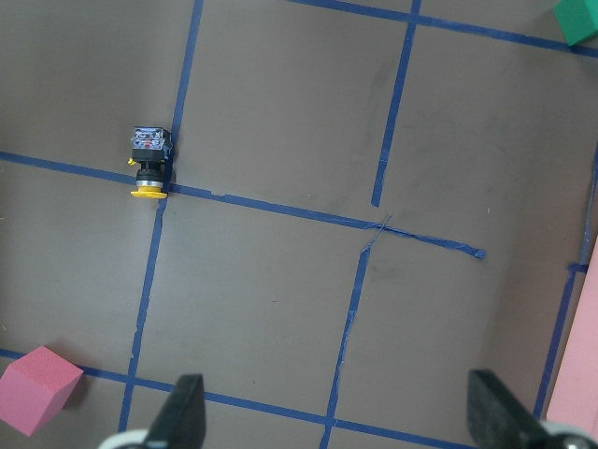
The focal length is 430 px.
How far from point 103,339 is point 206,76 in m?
0.333

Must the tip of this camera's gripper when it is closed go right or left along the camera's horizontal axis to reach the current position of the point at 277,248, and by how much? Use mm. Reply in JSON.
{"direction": "left", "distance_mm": 39}

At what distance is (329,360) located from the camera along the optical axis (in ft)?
1.669

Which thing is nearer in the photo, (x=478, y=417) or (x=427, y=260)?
(x=478, y=417)

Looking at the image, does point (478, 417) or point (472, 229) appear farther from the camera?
point (472, 229)

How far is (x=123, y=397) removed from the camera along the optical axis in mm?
520

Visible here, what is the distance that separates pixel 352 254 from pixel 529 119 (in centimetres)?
25.0

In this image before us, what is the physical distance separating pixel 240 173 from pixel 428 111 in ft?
0.738

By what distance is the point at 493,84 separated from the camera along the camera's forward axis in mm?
486

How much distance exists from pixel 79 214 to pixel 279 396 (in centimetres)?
31.9

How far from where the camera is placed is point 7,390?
46.7 cm

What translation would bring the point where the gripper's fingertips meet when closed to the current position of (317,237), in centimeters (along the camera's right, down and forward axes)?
(0.7, -4.5, 34.2)

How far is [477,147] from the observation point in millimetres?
491

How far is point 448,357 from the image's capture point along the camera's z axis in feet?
1.653

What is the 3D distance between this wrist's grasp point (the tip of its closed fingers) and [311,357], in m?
0.362

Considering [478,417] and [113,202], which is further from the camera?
[113,202]

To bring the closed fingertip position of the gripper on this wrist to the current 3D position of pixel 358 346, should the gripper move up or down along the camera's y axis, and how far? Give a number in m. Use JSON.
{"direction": "down", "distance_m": 0.083}

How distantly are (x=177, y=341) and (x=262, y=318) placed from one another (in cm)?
10.4

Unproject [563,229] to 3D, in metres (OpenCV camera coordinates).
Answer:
(0.300, 0.004, 0.492)

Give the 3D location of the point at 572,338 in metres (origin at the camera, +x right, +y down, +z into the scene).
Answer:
(0.309, 0.127, 0.490)

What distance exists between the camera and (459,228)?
49.6 centimetres

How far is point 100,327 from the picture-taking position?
1.696 ft

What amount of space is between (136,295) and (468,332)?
0.390 m

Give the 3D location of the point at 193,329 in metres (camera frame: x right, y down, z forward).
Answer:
(-0.126, 0.123, 0.513)

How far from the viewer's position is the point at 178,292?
1.677 ft
